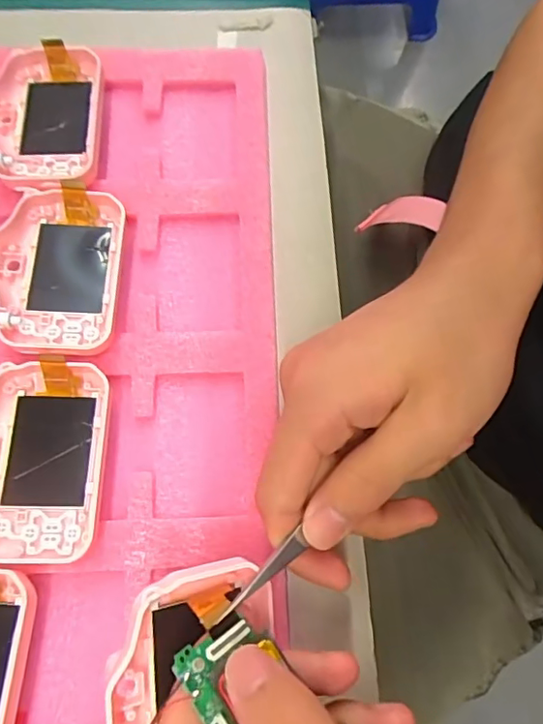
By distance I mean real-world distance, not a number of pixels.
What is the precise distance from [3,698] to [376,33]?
1.36m

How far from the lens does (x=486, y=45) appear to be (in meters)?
1.39

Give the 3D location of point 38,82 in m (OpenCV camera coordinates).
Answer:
(-0.130, -0.155, 0.303)

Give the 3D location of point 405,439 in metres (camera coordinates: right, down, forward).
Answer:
(0.048, 0.028, 0.197)

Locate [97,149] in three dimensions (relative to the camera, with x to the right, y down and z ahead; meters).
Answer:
(-0.093, -0.113, 0.290)

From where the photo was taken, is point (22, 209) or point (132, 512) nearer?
point (132, 512)

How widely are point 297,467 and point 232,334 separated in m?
0.09

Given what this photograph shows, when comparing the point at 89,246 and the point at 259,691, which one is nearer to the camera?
the point at 259,691

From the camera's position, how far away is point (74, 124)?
290mm

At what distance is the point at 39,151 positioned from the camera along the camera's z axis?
0.939 ft

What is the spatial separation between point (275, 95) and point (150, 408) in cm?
19.9

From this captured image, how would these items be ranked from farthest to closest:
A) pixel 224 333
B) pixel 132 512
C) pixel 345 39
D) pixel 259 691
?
pixel 345 39 → pixel 224 333 → pixel 132 512 → pixel 259 691

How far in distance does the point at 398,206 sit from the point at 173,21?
0.644ft

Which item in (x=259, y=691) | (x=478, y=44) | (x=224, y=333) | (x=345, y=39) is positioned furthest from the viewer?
(x=478, y=44)

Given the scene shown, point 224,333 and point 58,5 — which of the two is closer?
point 224,333

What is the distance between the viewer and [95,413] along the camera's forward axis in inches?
9.77

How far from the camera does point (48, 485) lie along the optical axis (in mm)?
239

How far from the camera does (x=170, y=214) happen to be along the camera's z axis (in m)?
0.29

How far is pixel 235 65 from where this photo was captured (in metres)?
0.31

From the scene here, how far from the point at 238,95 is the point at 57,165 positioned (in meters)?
0.11

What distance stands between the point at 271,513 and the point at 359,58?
1.29m

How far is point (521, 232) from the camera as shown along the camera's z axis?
22.8 centimetres

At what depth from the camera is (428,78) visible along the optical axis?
1.35 metres
